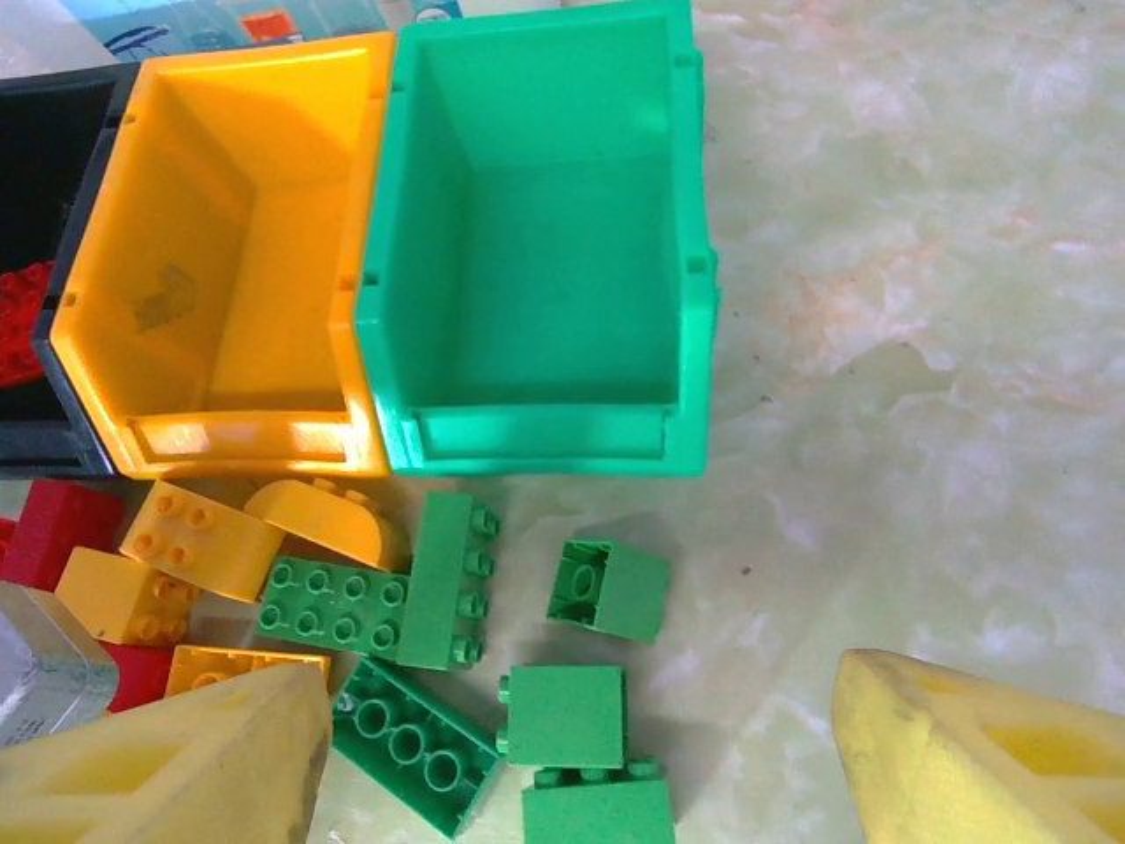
[request] If the left half of the photo were blacked out, could you still see the part of the black bin at (39, 167)?
[reply] No.
[request] When swapping the loose legos and the green cube at (609, 591), which object travels toward the right of the frame: the green cube at (609, 591) or the loose legos?
[reply] The loose legos.
[request] For a vector drawn from the green cube at (609, 591) to the loose legos in image coordinates, does its horizontal component point left or right?
[reply] Left.
